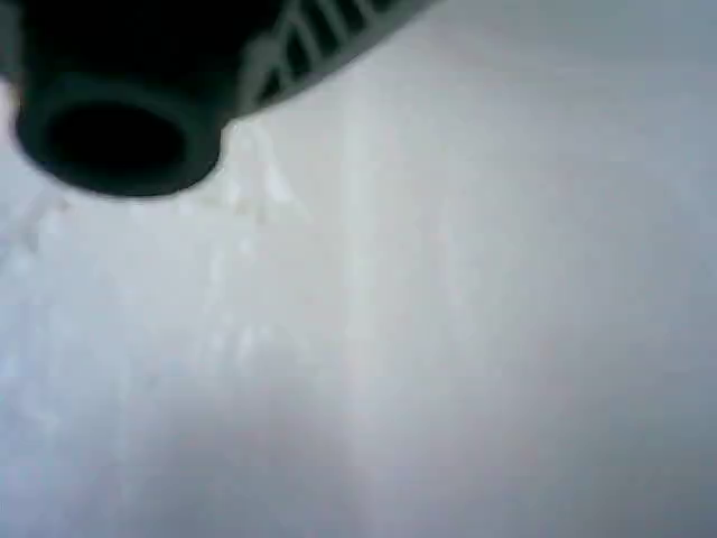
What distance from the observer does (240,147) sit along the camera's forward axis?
0.582 feet

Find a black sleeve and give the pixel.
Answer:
(118, 128)
